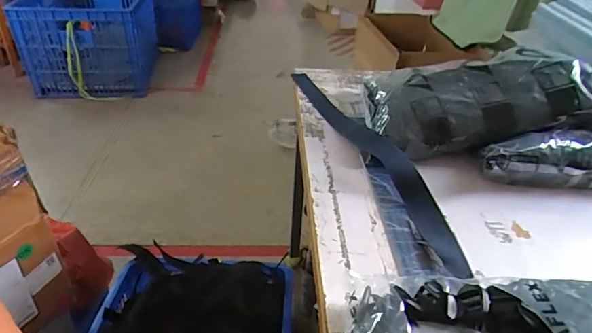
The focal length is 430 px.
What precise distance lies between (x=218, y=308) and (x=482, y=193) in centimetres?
58.1

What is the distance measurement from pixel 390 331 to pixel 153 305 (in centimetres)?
70.0

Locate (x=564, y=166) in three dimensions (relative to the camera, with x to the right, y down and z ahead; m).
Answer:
(0.371, 0.000, 0.590)

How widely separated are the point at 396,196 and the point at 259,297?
0.488 meters

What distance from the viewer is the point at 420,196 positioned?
57.7cm

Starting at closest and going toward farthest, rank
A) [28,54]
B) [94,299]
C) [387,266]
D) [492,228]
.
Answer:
[387,266]
[492,228]
[94,299]
[28,54]

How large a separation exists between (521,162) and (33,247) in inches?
32.01

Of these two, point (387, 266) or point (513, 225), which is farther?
point (513, 225)

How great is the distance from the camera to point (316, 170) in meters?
0.627

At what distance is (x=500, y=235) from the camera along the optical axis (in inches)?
20.95

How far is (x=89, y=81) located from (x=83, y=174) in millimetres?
510

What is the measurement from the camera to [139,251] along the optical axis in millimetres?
1042

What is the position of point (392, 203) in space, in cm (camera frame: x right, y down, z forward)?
(13.0, 5.0, 57.6)

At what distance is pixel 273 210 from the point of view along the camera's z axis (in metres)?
1.555

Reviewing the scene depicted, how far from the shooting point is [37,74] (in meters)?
2.264

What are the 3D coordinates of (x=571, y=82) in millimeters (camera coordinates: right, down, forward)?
(408, -124, 632)

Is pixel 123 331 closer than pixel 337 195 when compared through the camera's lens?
No

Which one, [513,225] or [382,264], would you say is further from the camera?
[513,225]

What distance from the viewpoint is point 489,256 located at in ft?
1.732

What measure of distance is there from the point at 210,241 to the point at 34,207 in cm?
76.6

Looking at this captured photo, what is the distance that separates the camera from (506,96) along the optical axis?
607mm

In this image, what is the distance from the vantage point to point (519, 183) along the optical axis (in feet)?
1.999

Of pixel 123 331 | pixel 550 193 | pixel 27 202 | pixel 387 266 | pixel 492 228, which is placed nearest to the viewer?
pixel 387 266
